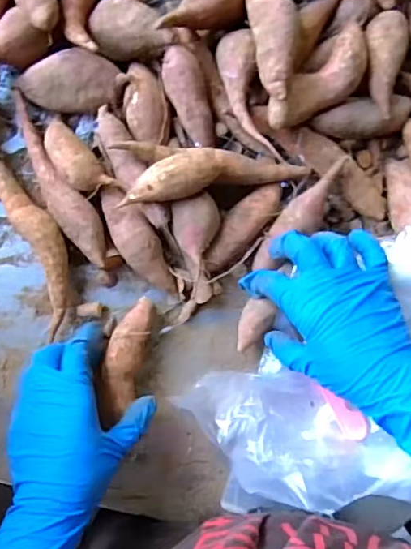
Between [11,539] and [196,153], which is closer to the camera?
[11,539]

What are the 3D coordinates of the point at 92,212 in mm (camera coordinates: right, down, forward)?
(-91, -49, 428)

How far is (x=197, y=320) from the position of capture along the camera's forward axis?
17.88 inches

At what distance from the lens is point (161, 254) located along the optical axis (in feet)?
1.419

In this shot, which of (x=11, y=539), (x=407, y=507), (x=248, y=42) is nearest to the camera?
(x=11, y=539)

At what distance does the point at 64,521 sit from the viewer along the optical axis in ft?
1.122

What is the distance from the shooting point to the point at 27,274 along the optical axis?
1.462ft

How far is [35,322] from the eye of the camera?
1.441 feet

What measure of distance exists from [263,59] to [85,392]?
0.280 m

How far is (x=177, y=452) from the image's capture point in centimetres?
44.2

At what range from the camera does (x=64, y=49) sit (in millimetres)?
431

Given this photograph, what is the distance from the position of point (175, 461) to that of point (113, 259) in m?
0.177

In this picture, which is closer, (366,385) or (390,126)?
(366,385)

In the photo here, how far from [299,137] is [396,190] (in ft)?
0.310

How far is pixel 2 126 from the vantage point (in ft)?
1.478

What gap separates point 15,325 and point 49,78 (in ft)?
0.660

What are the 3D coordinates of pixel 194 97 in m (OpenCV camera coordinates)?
(-0.008, -0.141, 0.430)

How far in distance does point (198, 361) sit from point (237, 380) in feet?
0.149

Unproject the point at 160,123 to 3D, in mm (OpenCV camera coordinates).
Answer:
(-37, -122, 437)

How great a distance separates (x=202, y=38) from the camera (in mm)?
463

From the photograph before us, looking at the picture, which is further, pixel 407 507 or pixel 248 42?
pixel 248 42

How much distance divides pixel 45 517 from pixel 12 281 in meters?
0.193

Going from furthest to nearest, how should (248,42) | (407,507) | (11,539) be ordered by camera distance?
(248,42)
(407,507)
(11,539)
